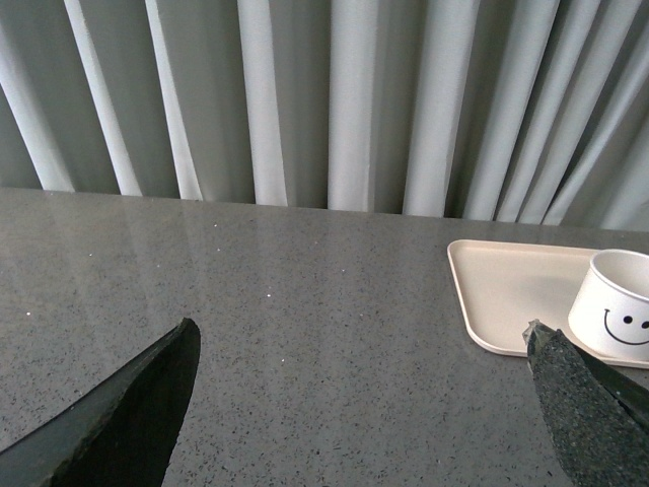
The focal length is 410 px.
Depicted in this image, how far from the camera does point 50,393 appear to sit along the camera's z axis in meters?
0.367

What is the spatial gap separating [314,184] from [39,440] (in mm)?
677

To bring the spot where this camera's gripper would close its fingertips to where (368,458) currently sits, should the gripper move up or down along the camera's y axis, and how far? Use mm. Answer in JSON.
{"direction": "down", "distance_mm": 145}

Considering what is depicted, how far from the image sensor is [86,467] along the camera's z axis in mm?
60

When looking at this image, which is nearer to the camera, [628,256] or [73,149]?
[628,256]

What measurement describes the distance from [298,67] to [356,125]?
4.70 inches

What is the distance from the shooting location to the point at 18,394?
1.204ft

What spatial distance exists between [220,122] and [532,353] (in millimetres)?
653

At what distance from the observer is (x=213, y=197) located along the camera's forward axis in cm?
72.9

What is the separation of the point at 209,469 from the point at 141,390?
0.926ft

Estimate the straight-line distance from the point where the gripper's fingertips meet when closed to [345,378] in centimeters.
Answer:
30.5

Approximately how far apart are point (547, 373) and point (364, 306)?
39.3 centimetres

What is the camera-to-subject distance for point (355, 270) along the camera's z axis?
1.796 feet

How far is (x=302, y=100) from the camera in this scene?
2.061 ft

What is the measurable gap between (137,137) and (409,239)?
0.483 metres

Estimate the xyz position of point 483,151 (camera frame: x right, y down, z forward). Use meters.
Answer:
(0.248, -0.152, 0.626)

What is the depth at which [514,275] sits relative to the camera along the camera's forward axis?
1.779 feet

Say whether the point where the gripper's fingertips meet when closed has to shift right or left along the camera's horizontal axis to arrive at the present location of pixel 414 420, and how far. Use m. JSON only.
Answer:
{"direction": "right", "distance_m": 0.070}

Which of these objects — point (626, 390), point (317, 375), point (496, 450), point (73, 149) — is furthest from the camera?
point (73, 149)

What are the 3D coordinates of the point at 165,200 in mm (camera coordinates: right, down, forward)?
(-285, -89, 727)

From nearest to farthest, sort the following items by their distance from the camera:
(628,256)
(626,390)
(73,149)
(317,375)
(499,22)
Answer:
1. (626,390)
2. (317,375)
3. (628,256)
4. (499,22)
5. (73,149)

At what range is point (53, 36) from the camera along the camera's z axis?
24.27 inches

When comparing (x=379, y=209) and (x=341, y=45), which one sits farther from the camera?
(x=379, y=209)

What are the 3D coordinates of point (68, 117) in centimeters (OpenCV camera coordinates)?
(-44.2, -22.9, 69.4)

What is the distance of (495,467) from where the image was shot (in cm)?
31.8

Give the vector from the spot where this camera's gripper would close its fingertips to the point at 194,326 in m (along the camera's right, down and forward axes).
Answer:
(-0.040, -0.003, -0.004)
